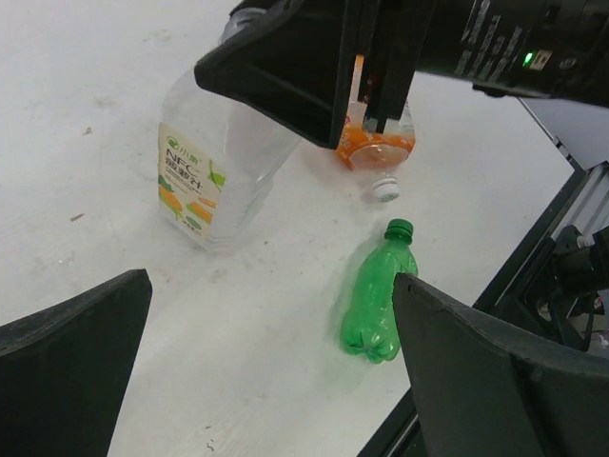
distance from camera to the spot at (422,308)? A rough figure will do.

120 millimeters.

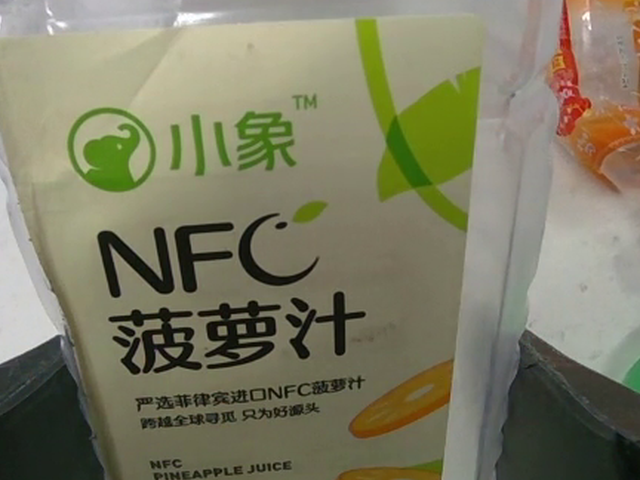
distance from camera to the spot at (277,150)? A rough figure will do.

72 millimeters.

